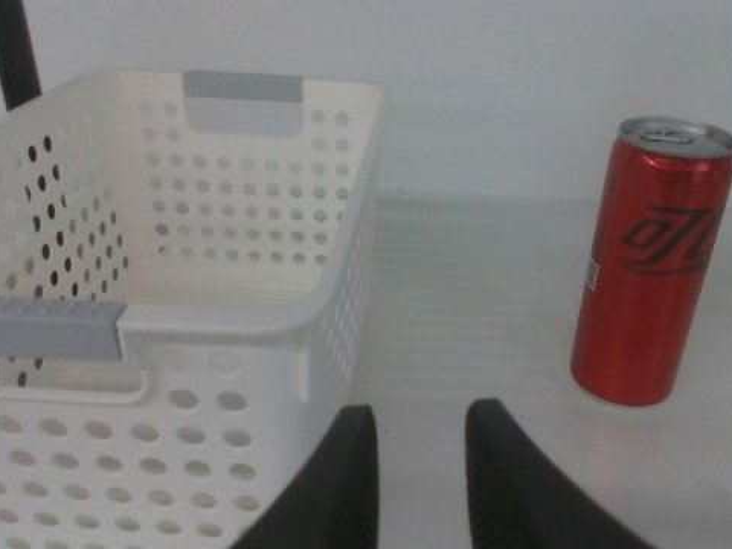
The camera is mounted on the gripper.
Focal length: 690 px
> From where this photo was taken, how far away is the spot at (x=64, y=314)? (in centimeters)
19.1
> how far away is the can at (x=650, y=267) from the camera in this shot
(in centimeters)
31.7
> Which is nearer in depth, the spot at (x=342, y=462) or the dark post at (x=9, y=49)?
spot at (x=342, y=462)
